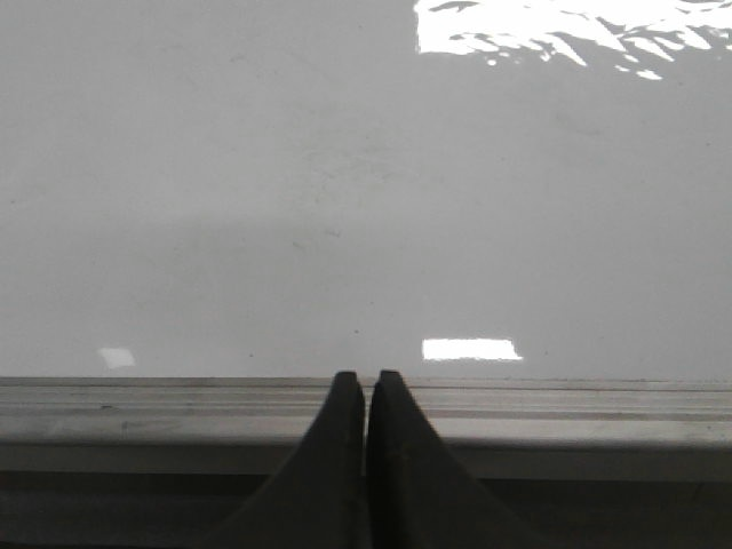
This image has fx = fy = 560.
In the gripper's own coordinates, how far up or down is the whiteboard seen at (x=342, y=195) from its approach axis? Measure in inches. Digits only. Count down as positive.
-0.9
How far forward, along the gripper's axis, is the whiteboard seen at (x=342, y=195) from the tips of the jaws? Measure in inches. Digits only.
3.5
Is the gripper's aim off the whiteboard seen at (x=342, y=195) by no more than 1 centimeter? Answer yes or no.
no
